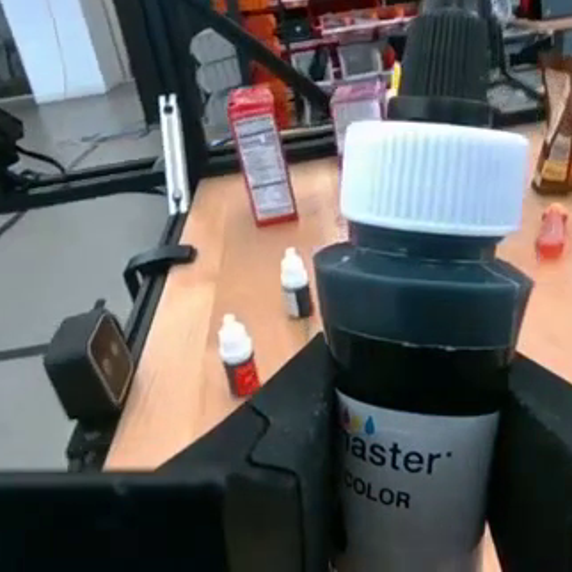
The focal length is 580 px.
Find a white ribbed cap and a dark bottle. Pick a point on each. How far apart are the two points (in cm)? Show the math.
White ribbed cap: at (434, 174), depth ~ 7.4 cm
Dark bottle: at (421, 299), depth ~ 7.3 cm
Difference across the image ~ 1.6 cm
Depth difference = 7.4 - 7.3 = 0.1 cm
Distance = sqrt(difference across the image**2 + depth difference**2) = sqrt(1.6**2 + 0.1**2) = 1.6 cm
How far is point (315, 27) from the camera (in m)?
2.428
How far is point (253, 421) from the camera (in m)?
0.069
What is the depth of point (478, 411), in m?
0.079
